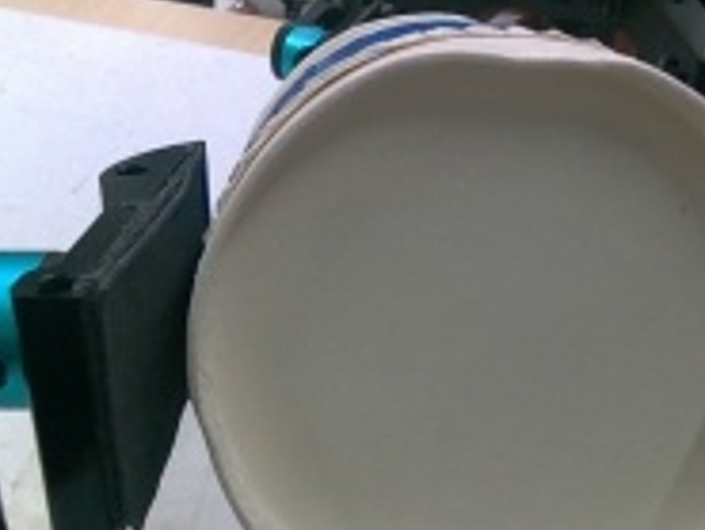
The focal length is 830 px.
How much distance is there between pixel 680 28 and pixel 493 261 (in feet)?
0.477

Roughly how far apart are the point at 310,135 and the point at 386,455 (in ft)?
0.106

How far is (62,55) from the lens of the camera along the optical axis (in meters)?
0.467

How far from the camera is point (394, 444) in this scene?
0.274 ft

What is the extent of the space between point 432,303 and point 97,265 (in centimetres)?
3.2

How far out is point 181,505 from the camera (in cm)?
24.1

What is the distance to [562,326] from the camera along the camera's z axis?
0.264 ft

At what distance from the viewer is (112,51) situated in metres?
0.480

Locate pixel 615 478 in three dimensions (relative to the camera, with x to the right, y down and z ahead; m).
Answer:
(0.026, 0.021, 0.083)

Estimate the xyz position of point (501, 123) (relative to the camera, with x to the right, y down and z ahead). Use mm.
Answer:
(14, -14, 78)

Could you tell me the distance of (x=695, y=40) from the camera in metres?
0.192

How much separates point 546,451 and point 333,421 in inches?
0.84

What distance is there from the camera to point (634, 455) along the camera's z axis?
83mm

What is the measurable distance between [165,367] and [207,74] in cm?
40.8

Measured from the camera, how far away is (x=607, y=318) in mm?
80

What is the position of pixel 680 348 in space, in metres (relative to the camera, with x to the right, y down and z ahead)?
(0.032, 0.008, 0.080)

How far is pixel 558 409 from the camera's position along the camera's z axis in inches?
3.23
